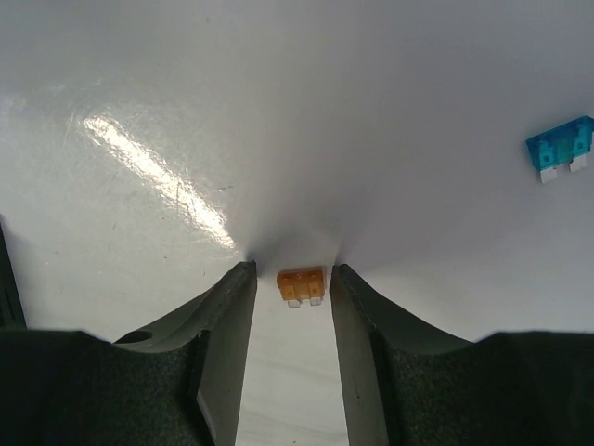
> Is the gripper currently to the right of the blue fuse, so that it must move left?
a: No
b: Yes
a
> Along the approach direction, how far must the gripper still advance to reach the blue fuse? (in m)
0.013 m
